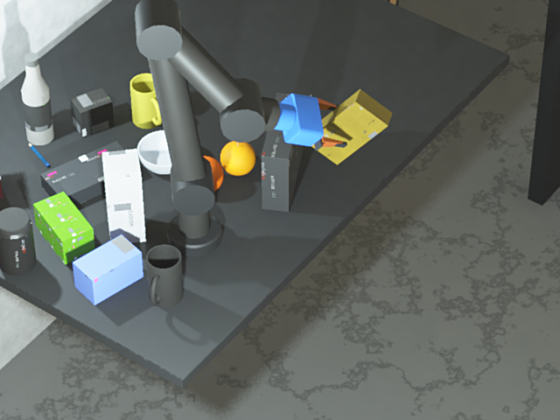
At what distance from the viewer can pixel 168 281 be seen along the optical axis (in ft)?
13.973

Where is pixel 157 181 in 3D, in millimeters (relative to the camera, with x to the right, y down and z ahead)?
(-267, -62, 4582)

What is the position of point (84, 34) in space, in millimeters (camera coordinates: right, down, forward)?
(-461, -414, 4945)

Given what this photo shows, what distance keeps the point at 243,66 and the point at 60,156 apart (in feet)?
1.654

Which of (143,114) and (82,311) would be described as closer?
(82,311)

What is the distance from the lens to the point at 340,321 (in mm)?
5497

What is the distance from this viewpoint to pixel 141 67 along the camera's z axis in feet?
15.936

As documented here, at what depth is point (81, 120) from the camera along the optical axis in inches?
182.96

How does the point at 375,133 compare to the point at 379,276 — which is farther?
the point at 379,276

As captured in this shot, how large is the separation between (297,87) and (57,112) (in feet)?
1.803

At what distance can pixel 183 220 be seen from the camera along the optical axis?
14.367 feet

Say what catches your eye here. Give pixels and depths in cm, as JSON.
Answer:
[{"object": "jar", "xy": [17, 241], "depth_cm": 430.3}]

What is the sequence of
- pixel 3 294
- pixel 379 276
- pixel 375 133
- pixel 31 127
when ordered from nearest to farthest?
1. pixel 375 133
2. pixel 31 127
3. pixel 3 294
4. pixel 379 276

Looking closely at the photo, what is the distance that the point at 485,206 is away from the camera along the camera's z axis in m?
5.806

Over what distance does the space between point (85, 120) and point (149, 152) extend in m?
0.163

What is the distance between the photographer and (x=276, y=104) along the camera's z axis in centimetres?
414.4

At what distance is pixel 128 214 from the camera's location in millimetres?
4387

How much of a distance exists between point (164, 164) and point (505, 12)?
6.874 feet
